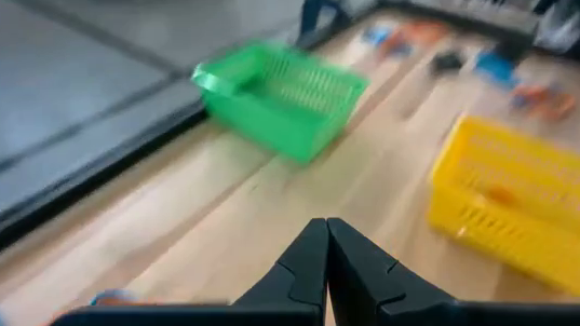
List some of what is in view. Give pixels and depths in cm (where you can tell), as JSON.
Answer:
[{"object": "green basket", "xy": [279, 96], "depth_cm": 43.5}, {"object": "orange band", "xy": [500, 193]}]

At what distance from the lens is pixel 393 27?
633 mm

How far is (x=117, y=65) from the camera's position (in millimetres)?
2217

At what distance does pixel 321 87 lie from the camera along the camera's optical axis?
401 millimetres

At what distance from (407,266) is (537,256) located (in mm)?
93

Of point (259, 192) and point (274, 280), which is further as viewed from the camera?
point (259, 192)

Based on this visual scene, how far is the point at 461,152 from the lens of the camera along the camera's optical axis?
34.2 centimetres

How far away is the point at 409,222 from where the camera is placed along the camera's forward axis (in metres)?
0.304

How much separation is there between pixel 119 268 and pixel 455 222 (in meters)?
0.262

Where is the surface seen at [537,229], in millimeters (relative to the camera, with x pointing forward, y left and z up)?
(237, -172, -46)

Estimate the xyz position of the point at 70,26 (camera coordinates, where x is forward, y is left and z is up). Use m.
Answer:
(2.583, 1.590, 0.990)

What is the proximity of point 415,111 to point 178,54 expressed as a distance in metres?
2.242

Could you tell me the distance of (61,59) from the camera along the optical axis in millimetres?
2225

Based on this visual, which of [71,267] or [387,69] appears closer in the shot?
[71,267]

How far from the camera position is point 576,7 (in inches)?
23.34

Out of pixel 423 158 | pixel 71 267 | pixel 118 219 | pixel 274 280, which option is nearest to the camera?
pixel 274 280

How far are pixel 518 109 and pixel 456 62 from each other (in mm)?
119

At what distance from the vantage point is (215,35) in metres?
2.654
